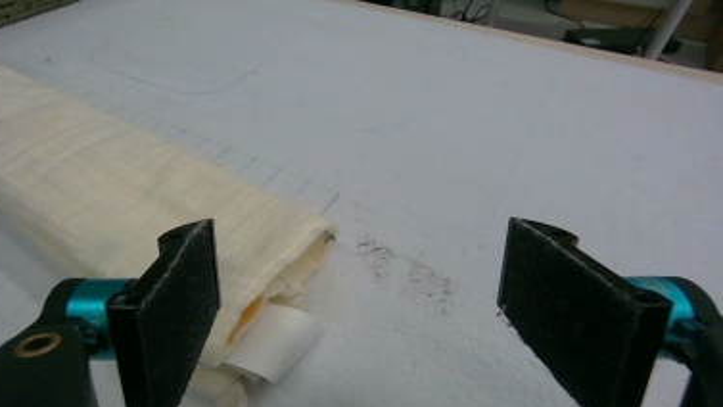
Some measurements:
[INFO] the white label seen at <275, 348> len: 32 mm
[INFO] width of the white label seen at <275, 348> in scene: 23 mm
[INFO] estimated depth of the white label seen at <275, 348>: 158 mm
